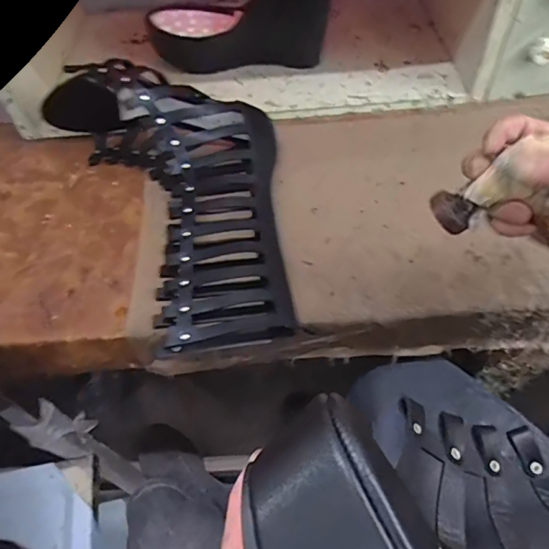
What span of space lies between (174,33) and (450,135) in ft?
1.266

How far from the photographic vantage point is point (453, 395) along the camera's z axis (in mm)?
477

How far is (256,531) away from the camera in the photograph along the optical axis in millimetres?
153

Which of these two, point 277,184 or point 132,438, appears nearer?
point 277,184

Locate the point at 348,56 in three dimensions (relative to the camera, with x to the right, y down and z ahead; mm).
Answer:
(109, -319, 710)

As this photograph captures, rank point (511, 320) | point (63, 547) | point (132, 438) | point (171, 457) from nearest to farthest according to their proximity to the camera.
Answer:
point (511, 320) → point (63, 547) → point (171, 457) → point (132, 438)

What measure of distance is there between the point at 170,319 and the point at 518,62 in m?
0.508

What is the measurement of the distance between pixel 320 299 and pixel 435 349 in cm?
13.8

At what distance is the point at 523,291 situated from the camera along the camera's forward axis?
46.1 cm

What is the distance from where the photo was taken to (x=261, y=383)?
1.129 metres

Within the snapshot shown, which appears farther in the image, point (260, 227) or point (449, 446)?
point (260, 227)

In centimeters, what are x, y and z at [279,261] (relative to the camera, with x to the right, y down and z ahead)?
(0.5, -1.3, 47.7)

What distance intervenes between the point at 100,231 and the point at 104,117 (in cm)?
15.8

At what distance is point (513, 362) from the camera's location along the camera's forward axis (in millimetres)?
527

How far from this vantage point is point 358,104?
623 millimetres

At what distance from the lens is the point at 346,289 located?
1.560 ft

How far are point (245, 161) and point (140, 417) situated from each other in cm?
78.2

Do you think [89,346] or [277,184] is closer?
[89,346]

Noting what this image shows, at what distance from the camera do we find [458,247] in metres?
0.494

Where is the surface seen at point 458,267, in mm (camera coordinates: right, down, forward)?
(181, -7, 478)

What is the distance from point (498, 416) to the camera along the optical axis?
1.553 ft

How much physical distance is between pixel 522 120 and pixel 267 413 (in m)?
0.935

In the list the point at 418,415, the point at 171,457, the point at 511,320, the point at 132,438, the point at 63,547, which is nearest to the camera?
the point at 418,415
